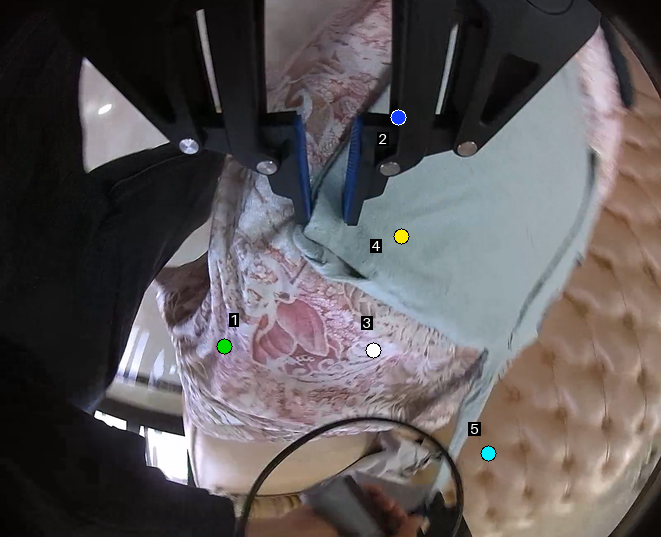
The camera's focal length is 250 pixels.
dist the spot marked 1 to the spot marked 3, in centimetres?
About 11.1 cm.

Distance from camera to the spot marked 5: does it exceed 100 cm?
no

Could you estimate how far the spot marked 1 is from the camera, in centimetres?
17.5 cm.

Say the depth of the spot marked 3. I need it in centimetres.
Roughly 17.9 cm from the viewpoint.

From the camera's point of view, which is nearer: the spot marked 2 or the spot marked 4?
The spot marked 2, it seems.

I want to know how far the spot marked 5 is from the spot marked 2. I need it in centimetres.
That's roughly 79.7 cm.

